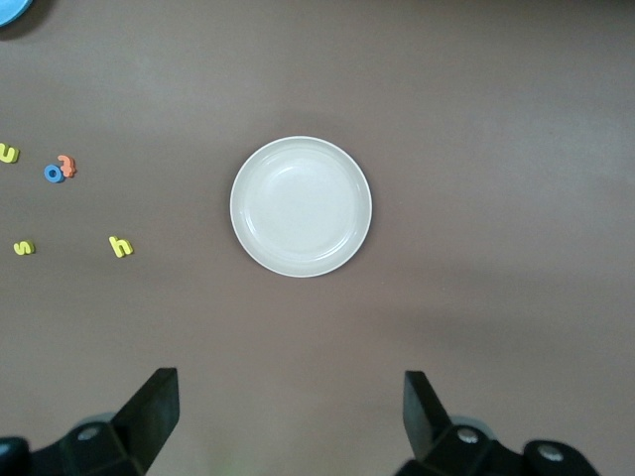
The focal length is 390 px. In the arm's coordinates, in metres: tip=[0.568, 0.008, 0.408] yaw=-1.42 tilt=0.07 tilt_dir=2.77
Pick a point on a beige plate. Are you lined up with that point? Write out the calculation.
Beige plate: at (300, 207)
Where the gripper would land: (319, 231)
Error right in the picture ≈ -0.028 m
Error up in the picture ≈ 0.036 m
Picture right, in the arm's axes = (cos(yaw), sin(yaw)) = (cos(-1.42), sin(-1.42)) = (0.150, -0.989)
Picture up, in the arm's axes = (-sin(yaw), cos(yaw)) = (0.989, 0.150)
Move = error right * picture right + error up * picture up = -0.028 * (0.150, -0.989) + 0.036 * (0.989, 0.150) = (0.031, 0.033) m
New position = tip + move = (0.568, 0.008) + (0.031, 0.033) = (0.599, 0.041) m
Length of the move = sqrt(0.031^2 + 0.033^2) = 0.045 m
Lined up (within 0.02 m)? 0.045 >= 0.02, so no
